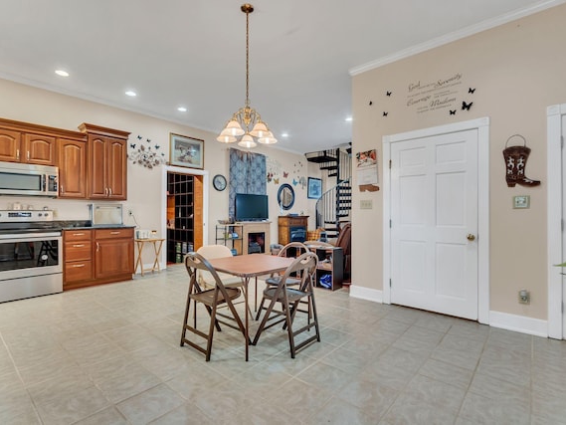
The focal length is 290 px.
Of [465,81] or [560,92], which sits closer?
[560,92]

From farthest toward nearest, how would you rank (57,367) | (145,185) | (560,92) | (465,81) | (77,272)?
1. (145,185)
2. (77,272)
3. (465,81)
4. (560,92)
5. (57,367)

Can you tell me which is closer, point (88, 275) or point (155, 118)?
point (88, 275)

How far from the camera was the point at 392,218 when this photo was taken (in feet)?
12.1

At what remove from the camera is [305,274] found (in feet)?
8.75

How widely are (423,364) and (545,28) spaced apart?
3257 millimetres

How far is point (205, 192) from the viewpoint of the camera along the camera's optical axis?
6.67 metres

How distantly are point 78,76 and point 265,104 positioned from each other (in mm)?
2819

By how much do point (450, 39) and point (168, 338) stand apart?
4260 millimetres

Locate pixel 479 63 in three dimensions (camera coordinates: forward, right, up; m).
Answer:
(3.07, 2.07, 1.56)

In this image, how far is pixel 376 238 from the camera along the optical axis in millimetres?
3817

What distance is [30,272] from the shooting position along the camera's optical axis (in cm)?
401

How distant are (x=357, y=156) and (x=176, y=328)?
301 centimetres

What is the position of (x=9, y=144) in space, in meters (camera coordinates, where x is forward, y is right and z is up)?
(4.03, -3.72, 0.92)

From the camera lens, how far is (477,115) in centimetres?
307

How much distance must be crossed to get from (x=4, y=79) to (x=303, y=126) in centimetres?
505

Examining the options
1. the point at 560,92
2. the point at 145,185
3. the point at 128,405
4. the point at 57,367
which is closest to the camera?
the point at 128,405

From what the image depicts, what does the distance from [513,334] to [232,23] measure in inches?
163

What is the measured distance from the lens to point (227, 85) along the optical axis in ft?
14.9

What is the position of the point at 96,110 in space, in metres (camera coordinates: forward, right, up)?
(5.10, -3.21, 1.75)

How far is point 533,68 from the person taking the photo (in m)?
2.80

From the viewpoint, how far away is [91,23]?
3.07 meters

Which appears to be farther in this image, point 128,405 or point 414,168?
point 414,168
